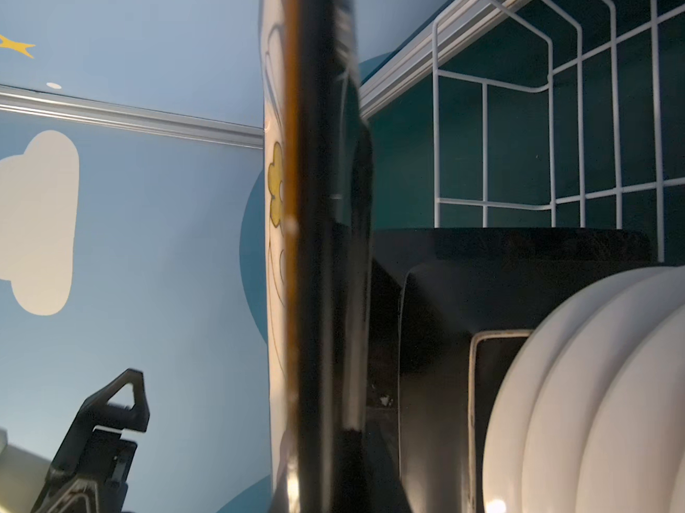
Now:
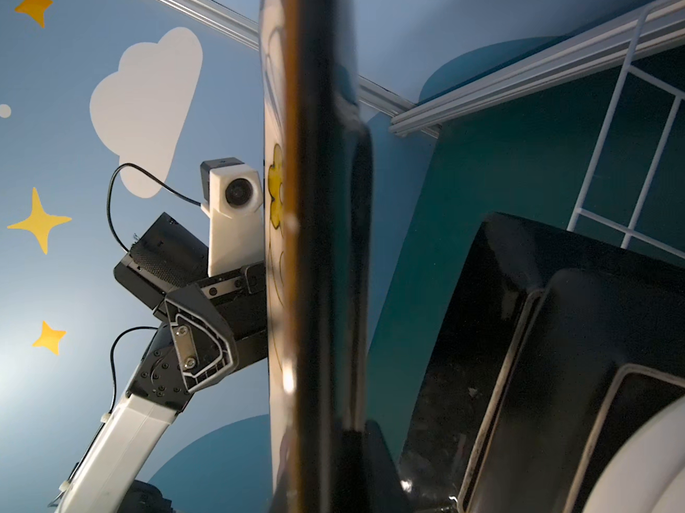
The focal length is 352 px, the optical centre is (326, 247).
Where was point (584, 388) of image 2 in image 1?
[454, 366]
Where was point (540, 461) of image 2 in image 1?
[443, 444]
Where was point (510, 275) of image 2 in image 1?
[383, 283]
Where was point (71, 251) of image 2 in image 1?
out of view
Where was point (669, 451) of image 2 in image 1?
[522, 396]
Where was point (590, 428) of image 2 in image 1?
[468, 399]
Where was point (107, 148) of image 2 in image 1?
out of view
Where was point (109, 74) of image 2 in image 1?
out of view
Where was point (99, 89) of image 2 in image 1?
out of view
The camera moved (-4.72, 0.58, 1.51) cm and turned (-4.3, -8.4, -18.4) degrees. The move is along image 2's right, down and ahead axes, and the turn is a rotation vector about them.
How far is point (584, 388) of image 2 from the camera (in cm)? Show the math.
Same point in image 1: (454, 366)
Lens distortion: small, but non-square pixels can throw off triangulation
Depth ≈ 16.5 cm
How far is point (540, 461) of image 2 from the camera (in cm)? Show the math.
Same point in image 1: (443, 444)
Lens distortion: small, but non-square pixels can throw off triangulation
Depth ≈ 17.1 cm
